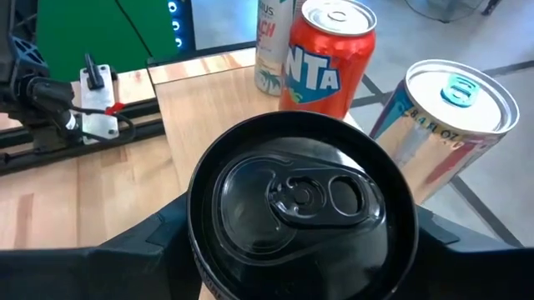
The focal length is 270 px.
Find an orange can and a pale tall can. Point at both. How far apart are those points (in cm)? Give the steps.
Orange can: pixel (324, 57), depth ≈ 19.0 cm
Pale tall can: pixel (271, 37), depth ≈ 25.6 cm
Gap in the image plane ≈ 5.4 cm
Depth gap = 25.6 - 19.0 = 6.6 cm
Straight-line distance = √(gap in the image plane² + depth gap²) = √(5.4² + 6.6²) = 8.5 cm
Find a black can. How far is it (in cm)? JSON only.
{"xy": [301, 200], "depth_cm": 6.6}
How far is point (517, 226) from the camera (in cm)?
131.4
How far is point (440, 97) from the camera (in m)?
0.127
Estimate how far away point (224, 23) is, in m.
2.306
